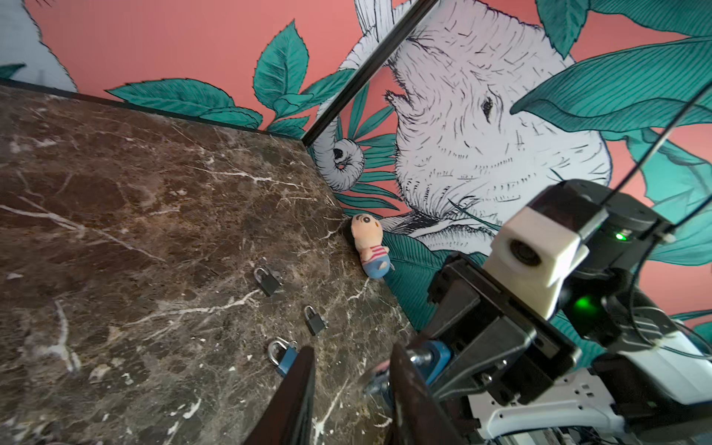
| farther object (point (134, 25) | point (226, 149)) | Point (226, 149). |
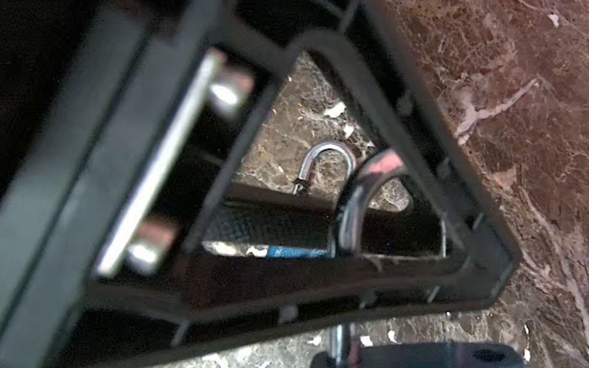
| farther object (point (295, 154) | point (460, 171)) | Point (295, 154). |
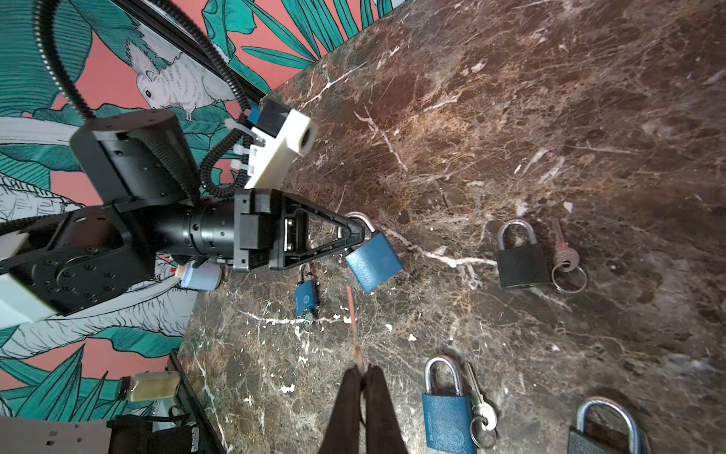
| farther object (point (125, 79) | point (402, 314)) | Point (125, 79). |
